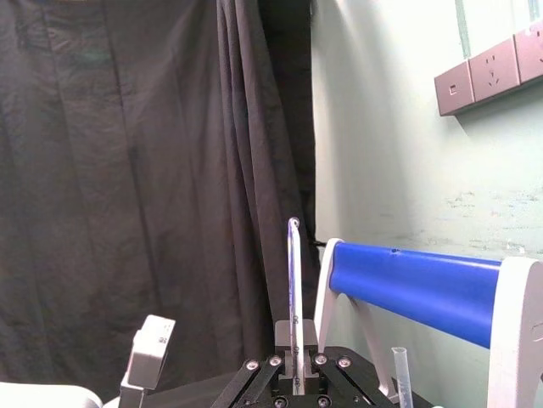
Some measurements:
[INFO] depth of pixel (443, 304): 30.5 cm
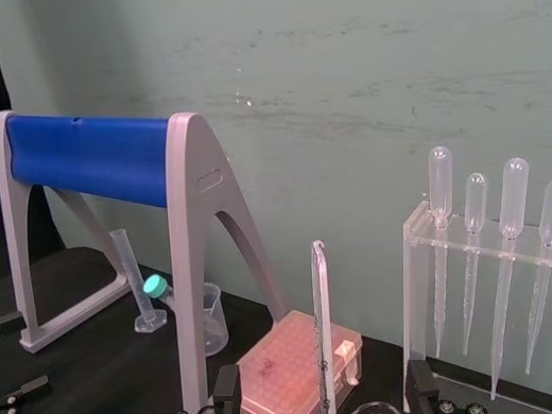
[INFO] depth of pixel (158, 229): 112.2 cm
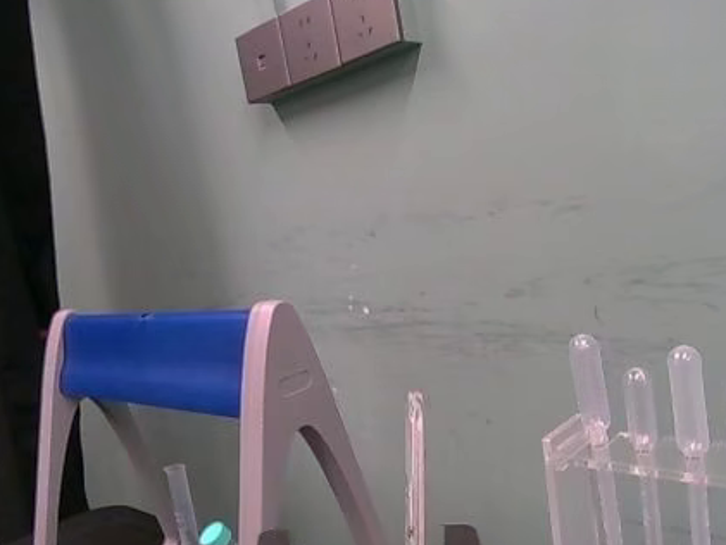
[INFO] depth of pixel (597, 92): 64.1 cm
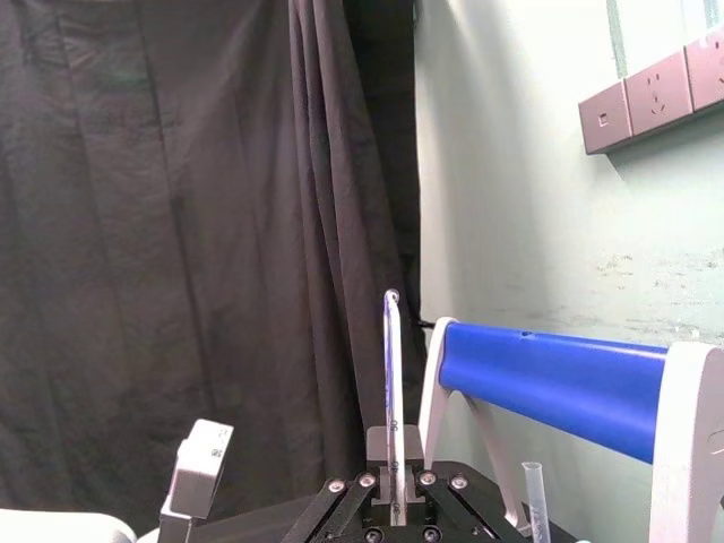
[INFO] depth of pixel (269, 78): 116.0 cm
